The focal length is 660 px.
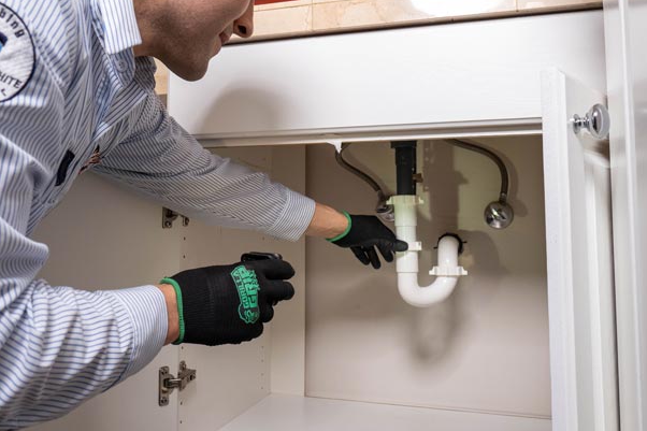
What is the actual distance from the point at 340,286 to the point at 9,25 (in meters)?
1.26

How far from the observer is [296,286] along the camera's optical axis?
5.48 feet

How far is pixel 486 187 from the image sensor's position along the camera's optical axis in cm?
154

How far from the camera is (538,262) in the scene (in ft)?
5.01

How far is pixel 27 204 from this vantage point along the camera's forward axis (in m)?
0.53

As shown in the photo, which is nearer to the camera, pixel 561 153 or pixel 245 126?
pixel 561 153

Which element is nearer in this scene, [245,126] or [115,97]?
[115,97]

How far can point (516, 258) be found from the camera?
5.03ft

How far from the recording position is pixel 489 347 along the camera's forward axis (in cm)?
154

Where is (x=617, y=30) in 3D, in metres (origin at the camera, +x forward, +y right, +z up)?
(0.65, 0.28, 0.18)

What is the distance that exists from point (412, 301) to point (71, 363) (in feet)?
2.72

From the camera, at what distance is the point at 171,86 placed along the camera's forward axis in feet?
3.35

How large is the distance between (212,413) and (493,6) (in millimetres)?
910

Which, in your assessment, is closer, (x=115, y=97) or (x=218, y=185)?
(x=115, y=97)

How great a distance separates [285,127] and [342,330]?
811 millimetres

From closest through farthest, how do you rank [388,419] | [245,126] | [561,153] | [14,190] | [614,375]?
1. [14,190]
2. [561,153]
3. [614,375]
4. [245,126]
5. [388,419]

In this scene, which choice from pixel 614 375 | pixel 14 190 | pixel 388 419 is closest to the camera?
pixel 14 190

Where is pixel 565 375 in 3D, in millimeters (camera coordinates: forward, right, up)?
(648, 223, -147)

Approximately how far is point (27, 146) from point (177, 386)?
0.69 metres

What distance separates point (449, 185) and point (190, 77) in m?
0.88

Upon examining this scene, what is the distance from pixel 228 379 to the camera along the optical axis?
1413mm

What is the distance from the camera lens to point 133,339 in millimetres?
586

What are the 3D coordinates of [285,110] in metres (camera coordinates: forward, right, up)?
(0.96, -0.06, 0.15)
